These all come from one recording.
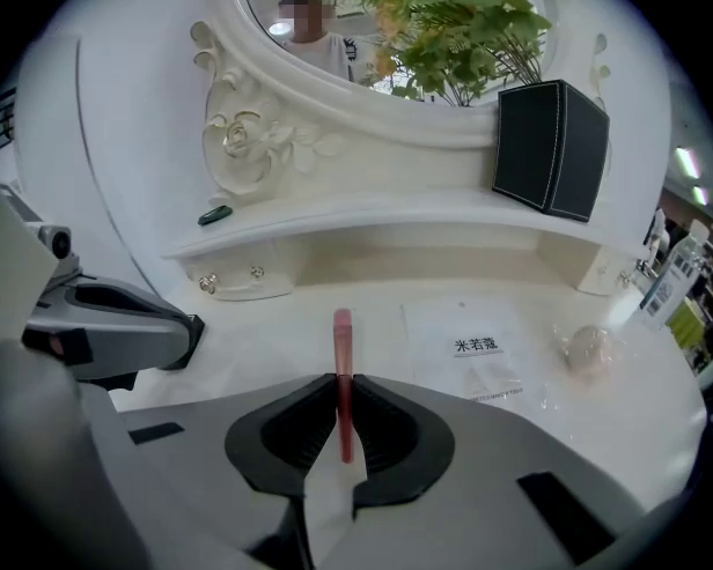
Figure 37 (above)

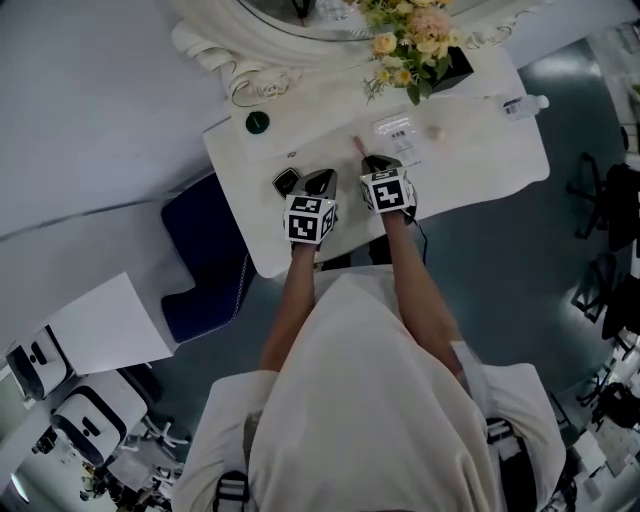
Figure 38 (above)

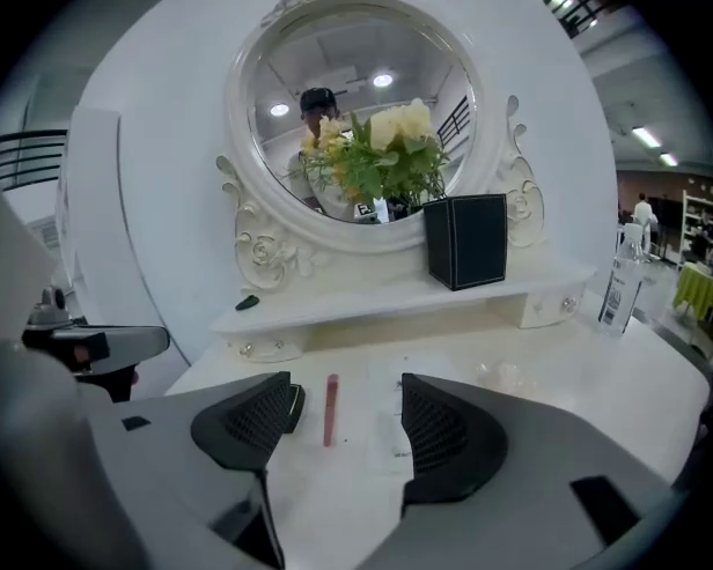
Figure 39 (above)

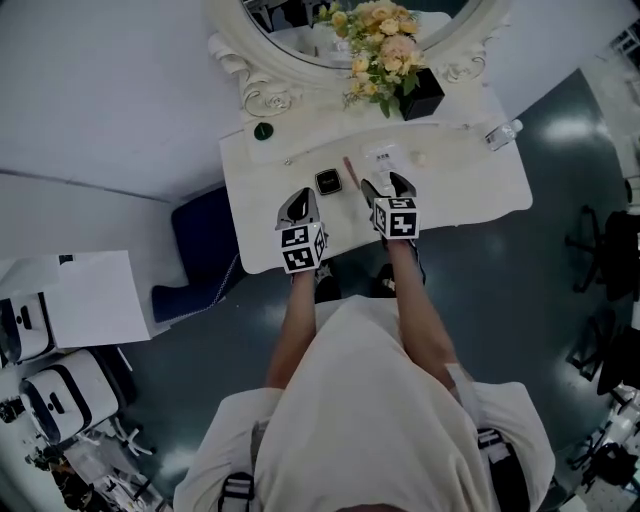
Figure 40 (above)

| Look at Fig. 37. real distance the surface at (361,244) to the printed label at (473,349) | 198 mm |
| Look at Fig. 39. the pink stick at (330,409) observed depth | 187 mm |
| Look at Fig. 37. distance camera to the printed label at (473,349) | 120 mm |
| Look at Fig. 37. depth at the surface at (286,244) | 181 mm |
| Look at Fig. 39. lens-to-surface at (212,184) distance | 324 mm |
